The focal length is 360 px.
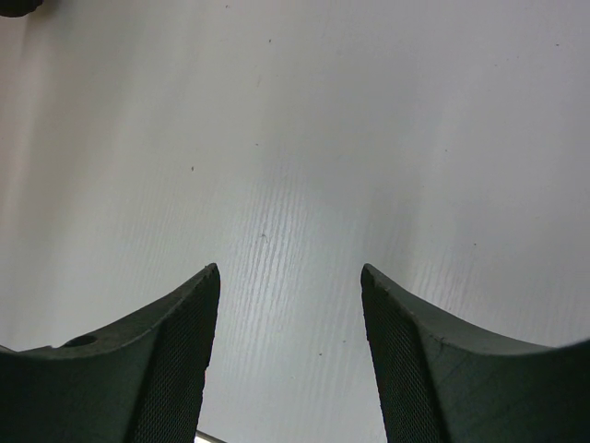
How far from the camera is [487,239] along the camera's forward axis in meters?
0.239

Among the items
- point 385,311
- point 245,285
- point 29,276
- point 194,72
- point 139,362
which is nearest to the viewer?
point 139,362

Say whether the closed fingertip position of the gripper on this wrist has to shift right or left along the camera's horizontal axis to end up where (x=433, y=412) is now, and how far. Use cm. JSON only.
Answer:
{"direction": "right", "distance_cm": 3.0}

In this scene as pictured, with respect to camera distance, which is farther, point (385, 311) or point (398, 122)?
point (398, 122)

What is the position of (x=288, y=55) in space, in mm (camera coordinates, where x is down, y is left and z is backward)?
(-131, 4, -282)

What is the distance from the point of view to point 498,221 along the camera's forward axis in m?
0.237

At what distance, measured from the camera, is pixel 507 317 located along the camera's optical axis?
0.233 meters

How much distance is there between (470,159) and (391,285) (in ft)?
0.547

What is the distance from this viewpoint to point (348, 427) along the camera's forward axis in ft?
0.846

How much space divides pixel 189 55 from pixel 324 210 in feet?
0.583

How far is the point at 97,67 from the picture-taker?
0.331 metres

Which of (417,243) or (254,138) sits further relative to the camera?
(254,138)

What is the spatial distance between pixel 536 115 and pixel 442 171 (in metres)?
0.068

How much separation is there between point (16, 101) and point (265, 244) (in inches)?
11.83

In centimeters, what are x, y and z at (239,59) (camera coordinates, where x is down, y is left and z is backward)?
(-13.3, 4.4, -29.3)

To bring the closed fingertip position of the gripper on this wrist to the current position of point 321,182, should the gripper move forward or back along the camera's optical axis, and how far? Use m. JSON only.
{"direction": "forward", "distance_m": 0.121}

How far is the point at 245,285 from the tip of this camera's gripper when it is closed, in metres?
0.142

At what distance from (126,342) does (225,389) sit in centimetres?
23.9

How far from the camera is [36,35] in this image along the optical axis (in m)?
0.352

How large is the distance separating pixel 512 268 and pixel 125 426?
24.2cm

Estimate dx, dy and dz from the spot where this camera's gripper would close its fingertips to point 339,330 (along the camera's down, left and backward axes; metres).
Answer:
(0.058, -0.036, -0.113)

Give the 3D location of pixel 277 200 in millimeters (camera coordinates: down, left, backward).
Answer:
(-17, 13, -279)

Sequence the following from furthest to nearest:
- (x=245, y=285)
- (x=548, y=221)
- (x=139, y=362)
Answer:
(x=245, y=285) > (x=548, y=221) > (x=139, y=362)

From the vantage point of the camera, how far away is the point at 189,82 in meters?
0.304

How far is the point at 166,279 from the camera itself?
30.3 cm

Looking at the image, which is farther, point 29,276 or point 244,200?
point 29,276

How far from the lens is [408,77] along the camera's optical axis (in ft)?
0.842
